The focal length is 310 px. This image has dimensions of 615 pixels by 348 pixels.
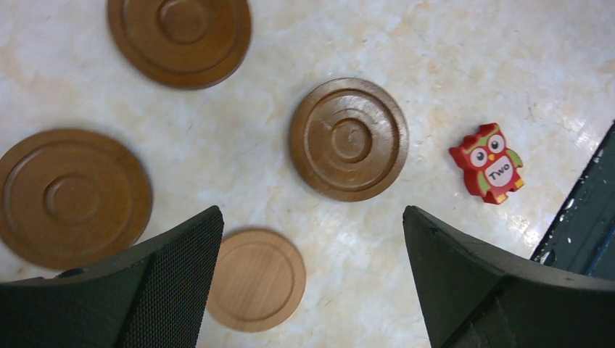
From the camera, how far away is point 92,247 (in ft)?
0.786

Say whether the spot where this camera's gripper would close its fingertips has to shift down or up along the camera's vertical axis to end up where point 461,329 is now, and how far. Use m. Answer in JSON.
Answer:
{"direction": "down", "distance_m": 0.027}

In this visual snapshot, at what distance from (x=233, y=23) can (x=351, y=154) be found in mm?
148

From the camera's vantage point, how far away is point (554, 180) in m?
0.333

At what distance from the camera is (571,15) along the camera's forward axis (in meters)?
0.330

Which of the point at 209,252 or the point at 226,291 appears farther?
the point at 226,291

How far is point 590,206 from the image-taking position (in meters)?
0.341

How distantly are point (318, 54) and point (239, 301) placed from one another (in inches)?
8.92

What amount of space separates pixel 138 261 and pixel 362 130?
23.0 cm

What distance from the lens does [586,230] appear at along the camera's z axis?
34.0 cm

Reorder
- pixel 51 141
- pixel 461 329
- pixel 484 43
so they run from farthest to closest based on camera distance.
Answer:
pixel 484 43 → pixel 51 141 → pixel 461 329

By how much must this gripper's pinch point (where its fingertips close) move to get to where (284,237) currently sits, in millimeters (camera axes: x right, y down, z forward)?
(-25, 37, 128)

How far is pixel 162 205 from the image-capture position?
0.258 m

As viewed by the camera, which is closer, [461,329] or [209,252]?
[461,329]

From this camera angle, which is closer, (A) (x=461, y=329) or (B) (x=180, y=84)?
(A) (x=461, y=329)

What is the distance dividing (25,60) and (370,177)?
0.289 m

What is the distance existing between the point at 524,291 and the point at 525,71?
0.339 metres

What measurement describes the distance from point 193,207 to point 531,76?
0.359 meters

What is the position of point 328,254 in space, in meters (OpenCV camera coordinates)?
(0.014, 0.074, 0.287)

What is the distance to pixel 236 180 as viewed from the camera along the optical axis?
26.9cm

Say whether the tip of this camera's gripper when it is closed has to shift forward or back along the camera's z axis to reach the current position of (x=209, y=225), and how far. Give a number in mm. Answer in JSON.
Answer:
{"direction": "back", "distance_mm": 19}

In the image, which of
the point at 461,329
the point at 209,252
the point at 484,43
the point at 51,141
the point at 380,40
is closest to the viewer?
the point at 461,329

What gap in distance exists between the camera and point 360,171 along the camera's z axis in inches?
11.09

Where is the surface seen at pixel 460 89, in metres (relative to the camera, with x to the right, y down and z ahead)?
(0.146, -0.084, 0.308)

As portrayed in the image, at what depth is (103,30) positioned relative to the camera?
0.246 m

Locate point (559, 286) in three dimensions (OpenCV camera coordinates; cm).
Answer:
(4.4, 2.0, 5.6)

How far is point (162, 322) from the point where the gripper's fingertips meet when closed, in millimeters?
77
